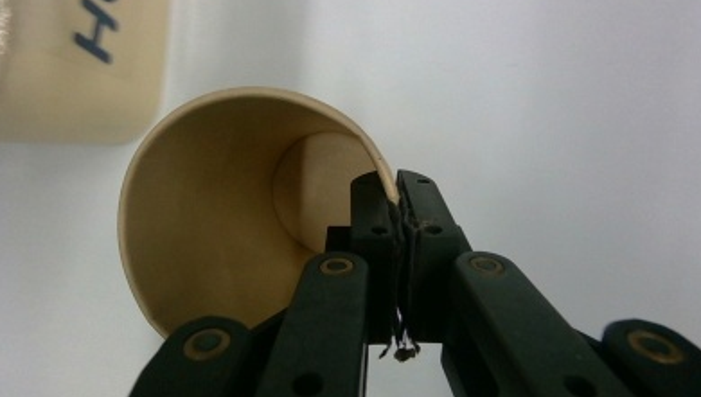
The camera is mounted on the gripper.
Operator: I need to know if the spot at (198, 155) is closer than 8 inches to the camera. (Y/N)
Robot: Y
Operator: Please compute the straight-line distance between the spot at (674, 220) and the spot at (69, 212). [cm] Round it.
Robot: About 30 centimeters apart.
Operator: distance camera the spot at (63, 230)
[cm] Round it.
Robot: Approximately 21 centimeters.
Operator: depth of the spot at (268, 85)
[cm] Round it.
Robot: Somewhere near 19 centimeters.
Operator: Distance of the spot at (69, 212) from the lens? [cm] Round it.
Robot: It's about 20 centimeters away.
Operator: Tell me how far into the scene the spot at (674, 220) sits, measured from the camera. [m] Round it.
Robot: It's 0.18 meters away.
